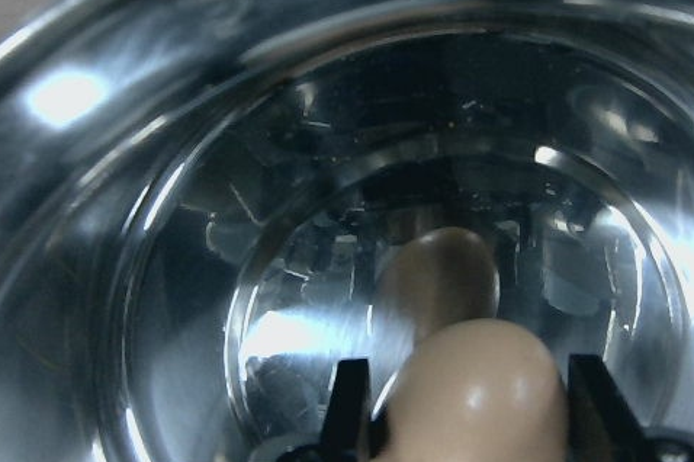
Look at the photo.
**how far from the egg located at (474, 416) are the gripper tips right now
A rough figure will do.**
27 mm

